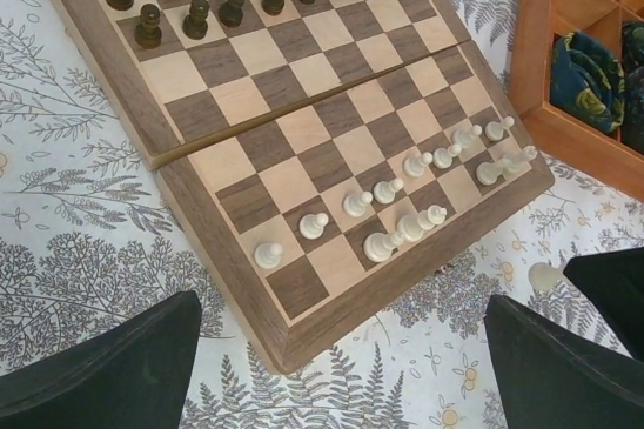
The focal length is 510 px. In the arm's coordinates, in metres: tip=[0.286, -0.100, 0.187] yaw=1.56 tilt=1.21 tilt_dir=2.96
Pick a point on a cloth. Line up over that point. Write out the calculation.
Cloth: at (597, 66)
Spot straight below the gripper: (227, 355)
Gap right in the picture ≈ 0.304 m
Gap up in the picture ≈ 0.265 m
Picture right, in the arm's axes = (cos(yaw), sin(yaw)) = (cos(1.56), sin(1.56)) = (0.011, 1.000)
Picture up, in the arm's axes = (-sin(yaw), cos(yaw)) = (-1.000, 0.011)
Move = gap right · picture right + gap up · picture up = 0.304 · (0.011, 1.000) + 0.265 · (-1.000, 0.011) = (-0.262, 0.307) m
Goal = tip + move = (0.286, -0.100) + (-0.262, 0.307) = (0.024, 0.207) m
Length of the move = √((-0.262)² + 0.307²) = 0.404 m
Lined up to begin with (within 0.02 m)? 0.404 ≥ 0.02, so no
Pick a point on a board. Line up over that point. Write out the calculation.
Board: at (279, 173)
Spot straight below the gripper: (227, 355)
Gap right in the picture ≈ 0.019 m
Gap up in the picture ≈ 0.114 m
Picture right, in the arm's axes = (cos(yaw), sin(yaw)) = (cos(1.56), sin(1.56)) = (0.011, 1.000)
Picture up, in the arm's axes = (-sin(yaw), cos(yaw)) = (-1.000, 0.011)
Move = gap right · picture right + gap up · picture up = 0.019 · (0.011, 1.000) + 0.114 · (-1.000, 0.011) = (-0.114, 0.020) m
Goal = tip + move = (0.286, -0.100) + (-0.114, 0.020) = (0.172, -0.080) m
Length of the move = √((-0.114)² + 0.020²) = 0.116 m
Lined up to begin with (within 0.02 m)? 0.116 ≥ 0.02, so no
